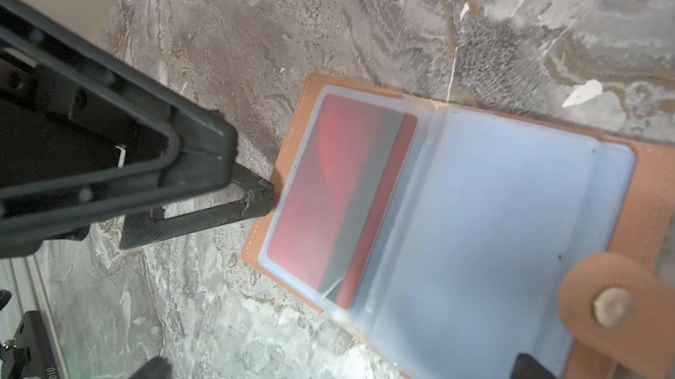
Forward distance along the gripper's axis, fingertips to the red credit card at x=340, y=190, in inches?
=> Estimated 3.2 inches.
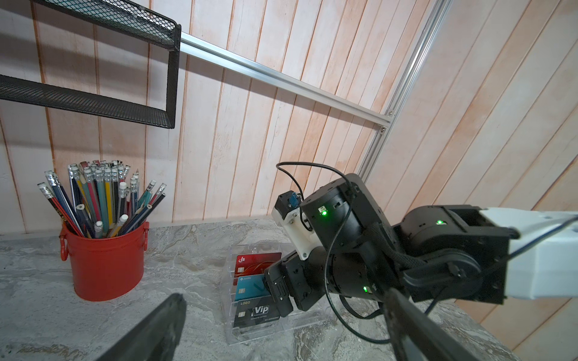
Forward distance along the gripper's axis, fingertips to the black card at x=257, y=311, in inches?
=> Estimated 5.8 inches.
